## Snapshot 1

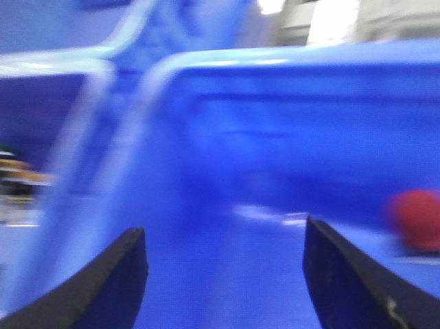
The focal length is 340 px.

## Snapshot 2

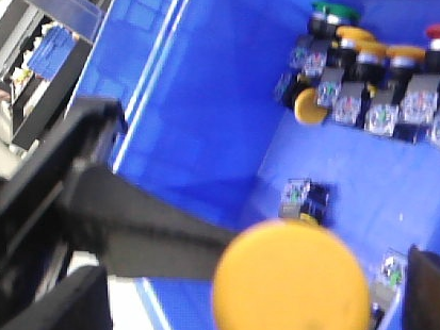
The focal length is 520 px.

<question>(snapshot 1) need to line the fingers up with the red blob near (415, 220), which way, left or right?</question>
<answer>Right</answer>
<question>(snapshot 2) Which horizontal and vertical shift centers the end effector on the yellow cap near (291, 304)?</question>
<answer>Right 0.9 cm / down 0.8 cm</answer>
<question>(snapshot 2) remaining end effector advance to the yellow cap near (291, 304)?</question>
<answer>~0.8 cm</answer>
